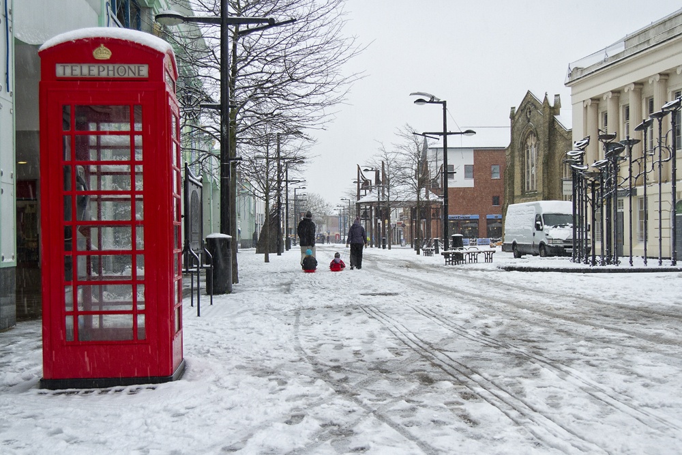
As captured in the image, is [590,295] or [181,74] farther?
[181,74]

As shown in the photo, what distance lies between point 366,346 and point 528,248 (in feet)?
77.4

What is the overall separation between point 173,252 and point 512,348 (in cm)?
373

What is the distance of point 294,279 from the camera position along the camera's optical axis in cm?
1717

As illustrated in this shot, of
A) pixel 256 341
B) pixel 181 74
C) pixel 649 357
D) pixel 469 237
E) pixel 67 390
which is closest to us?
pixel 67 390

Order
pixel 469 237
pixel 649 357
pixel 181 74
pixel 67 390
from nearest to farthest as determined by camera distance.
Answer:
pixel 67 390
pixel 649 357
pixel 181 74
pixel 469 237

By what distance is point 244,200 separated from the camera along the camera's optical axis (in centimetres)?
5494

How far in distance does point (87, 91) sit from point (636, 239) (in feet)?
93.8

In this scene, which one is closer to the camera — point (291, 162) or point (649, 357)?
point (649, 357)

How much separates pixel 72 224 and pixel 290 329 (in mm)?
3762

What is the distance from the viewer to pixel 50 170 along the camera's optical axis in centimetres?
494

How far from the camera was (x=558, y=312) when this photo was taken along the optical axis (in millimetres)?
9719

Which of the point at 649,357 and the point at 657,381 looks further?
the point at 649,357

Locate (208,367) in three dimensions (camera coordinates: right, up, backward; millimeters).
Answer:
(-1241, -1308, -5789)

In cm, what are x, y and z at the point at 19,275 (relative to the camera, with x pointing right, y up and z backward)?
(-925, -139, -1780)

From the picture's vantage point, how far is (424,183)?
128 ft

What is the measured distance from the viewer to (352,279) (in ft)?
54.8

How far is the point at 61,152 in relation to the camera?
4.98 m

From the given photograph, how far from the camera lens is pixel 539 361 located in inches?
235

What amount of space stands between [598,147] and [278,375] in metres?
31.5

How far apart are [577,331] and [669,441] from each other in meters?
4.24

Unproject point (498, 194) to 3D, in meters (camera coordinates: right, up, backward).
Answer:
(17.41, 3.61, -68.25)

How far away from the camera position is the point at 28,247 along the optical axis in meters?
17.8
